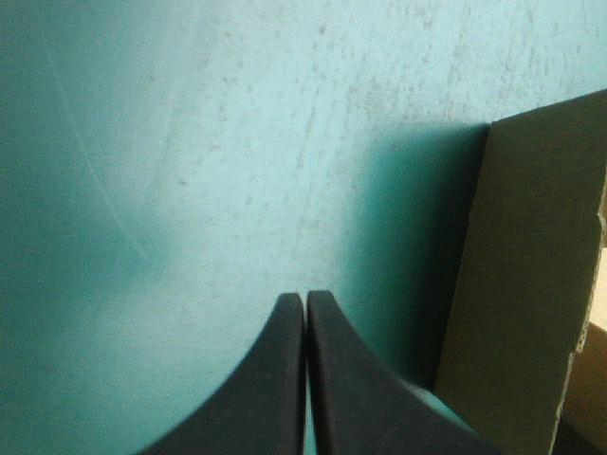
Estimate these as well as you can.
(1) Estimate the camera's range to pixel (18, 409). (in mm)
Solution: 205 mm
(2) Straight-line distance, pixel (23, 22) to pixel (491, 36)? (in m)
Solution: 0.276 m
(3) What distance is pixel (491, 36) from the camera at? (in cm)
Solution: 31.9 cm
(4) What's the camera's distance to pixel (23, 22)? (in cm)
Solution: 20.3 cm
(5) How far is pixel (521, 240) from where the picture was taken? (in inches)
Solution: 10.3 in
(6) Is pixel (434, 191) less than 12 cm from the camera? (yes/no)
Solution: No
